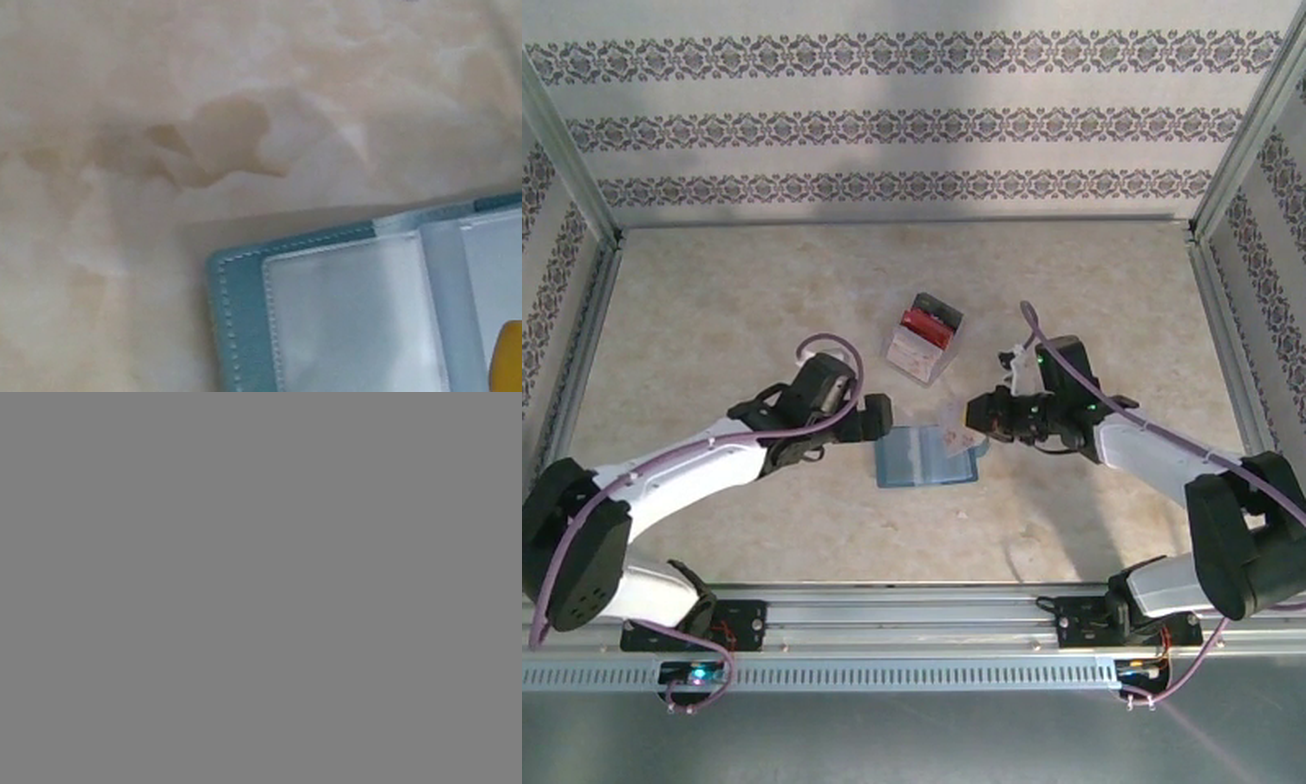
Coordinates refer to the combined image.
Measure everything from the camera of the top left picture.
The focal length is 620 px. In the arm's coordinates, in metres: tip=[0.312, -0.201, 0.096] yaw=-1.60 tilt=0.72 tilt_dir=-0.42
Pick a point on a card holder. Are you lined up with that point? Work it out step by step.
Card holder: pixel (411, 356)
Where the gripper would land if lowered vertically: (89, 304)
Gap right in the picture ≈ 0.098 m
Gap up in the picture ≈ -0.016 m
Picture right, in the arm's axes = (cos(yaw), sin(yaw)) = (cos(-1.60), sin(-1.60)) = (-0.029, -1.000)
Picture up, in the arm's axes = (-sin(yaw), cos(yaw)) = (1.000, -0.029)
Move = gap right × picture right + gap up × picture up = 0.098 × (-0.029, -1.000) + (-0.016) × (1.000, -0.029) = (-0.019, -0.098) m
Target = tip + move = (0.312, -0.201) + (-0.019, -0.098) = (0.293, -0.299) m
Distance to move = √((-0.019)² + (-0.098)²) = 0.100 m
Lined up (within 0.02 m)? 0.100 ≥ 0.02, so no
